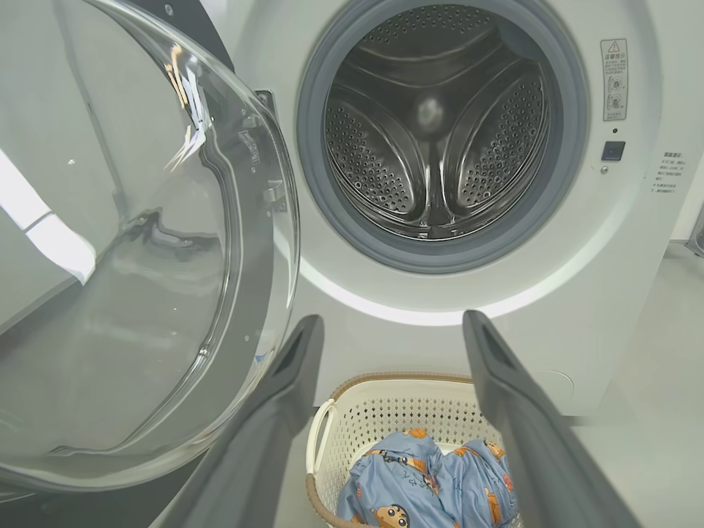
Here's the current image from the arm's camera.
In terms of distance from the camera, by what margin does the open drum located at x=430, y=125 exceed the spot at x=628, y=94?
32.2 cm
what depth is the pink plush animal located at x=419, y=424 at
Not in view
